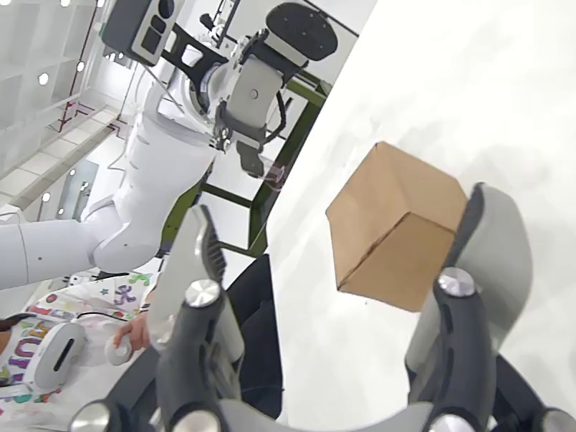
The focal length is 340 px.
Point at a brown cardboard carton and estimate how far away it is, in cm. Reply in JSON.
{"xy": [395, 216], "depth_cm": 20.8}
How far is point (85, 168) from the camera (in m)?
5.68
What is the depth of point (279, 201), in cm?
72.4
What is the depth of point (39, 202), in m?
5.38
